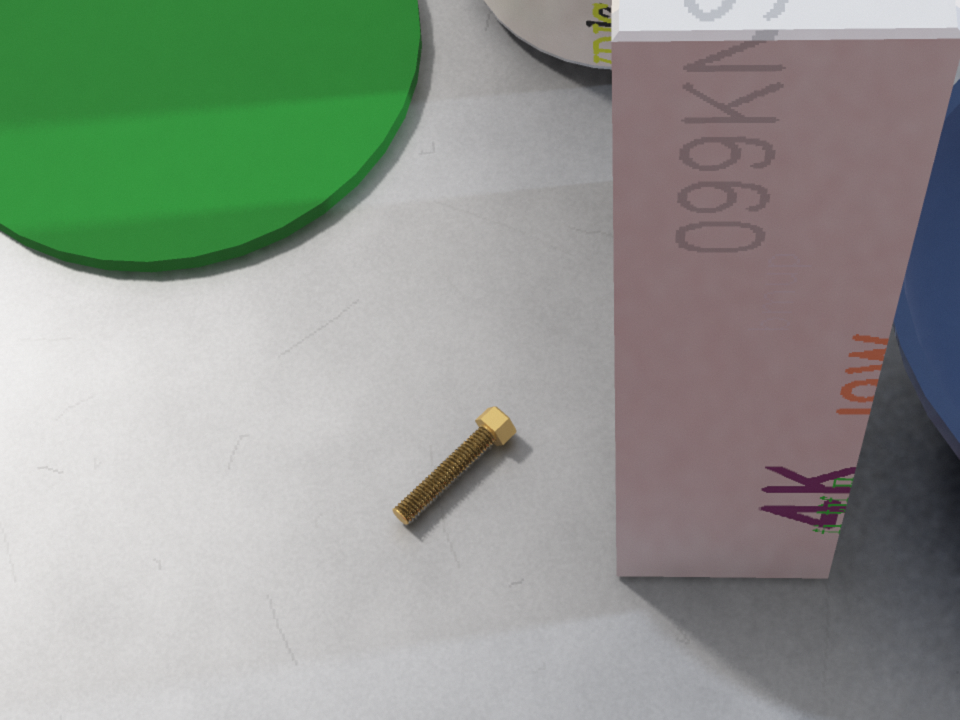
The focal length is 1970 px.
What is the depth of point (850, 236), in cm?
24.0
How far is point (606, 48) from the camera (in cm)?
38.3
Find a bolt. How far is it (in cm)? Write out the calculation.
Pixel: (457, 462)
Edge pixels: (401, 521), (506, 415)
Size in the image = √((506 − 401)² + (521 − 415)²) = 149 px
True size ≈ 2.7 cm
Distance from the camera = focal length × true size ÷ size in the image = 1970 × 2.7 ÷ 149 = 35.7 cm
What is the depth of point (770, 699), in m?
0.33
